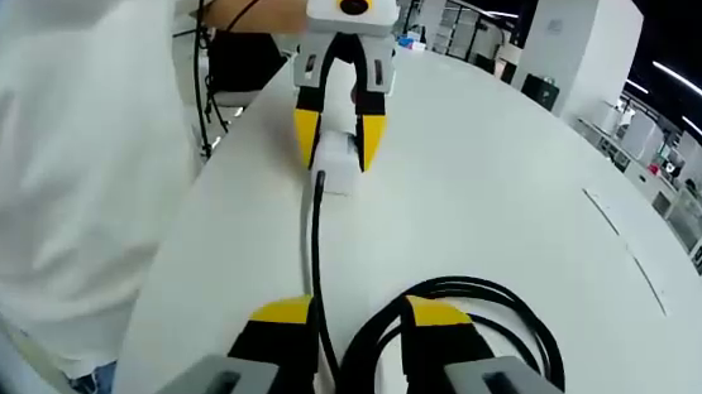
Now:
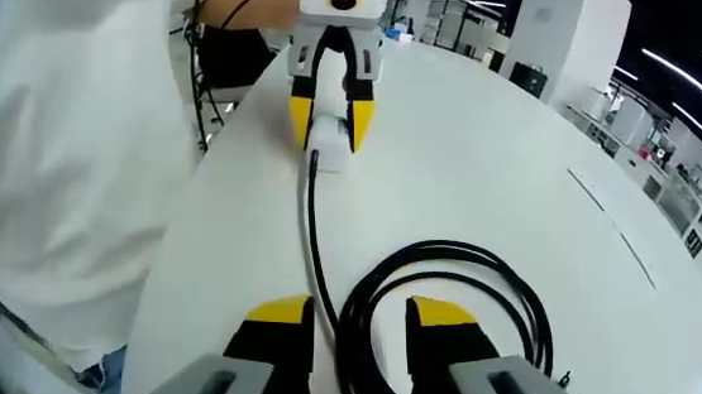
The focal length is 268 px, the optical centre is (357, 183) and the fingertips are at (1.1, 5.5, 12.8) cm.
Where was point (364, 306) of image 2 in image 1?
[368, 351]
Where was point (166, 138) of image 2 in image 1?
[165, 144]
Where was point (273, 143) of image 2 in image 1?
[277, 157]
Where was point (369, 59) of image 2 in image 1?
[381, 70]
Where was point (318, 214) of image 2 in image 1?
[321, 240]
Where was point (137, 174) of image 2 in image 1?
[130, 186]
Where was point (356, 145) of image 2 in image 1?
[365, 164]
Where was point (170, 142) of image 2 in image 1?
[168, 149]
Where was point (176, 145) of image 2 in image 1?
[175, 153]
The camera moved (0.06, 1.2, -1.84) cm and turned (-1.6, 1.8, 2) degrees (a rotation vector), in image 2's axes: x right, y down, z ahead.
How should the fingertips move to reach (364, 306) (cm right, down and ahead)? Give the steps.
In image 1: (368, 351)
Lens distortion: too large to triangulate
Estimated depth: about 14.1 cm
Right of the camera: about 0.4 cm
Down from the camera: about 7.0 cm
From the fingertips = (right, down, depth) - fingertips = (0.4, 7.0, 14.1) - (1.1, 5.5, 12.8) = (-0.7, 1.5, 1.3) cm
Would closing now pinch that exact spot? maybe
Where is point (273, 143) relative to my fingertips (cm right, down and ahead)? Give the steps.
In image 1: (277, 157)
Lens distortion: small
Corrected for the turn = (277, 157) rotated by (1.6, -1.8, -2) degrees = (266, 152)
Disparity in y = 152 - 143 = 9 px, too small to triangulate
Estimated depth: about 26.1 cm
Right of the camera: about -8.5 cm
Down from the camera: about -4.1 cm
From the fingertips = (right, down, depth) - fingertips = (-8.5, -4.1, 26.1) - (1.1, 5.5, 12.8) = (-9.6, -9.6, 13.3) cm
Would closing now pinch that exact spot? no
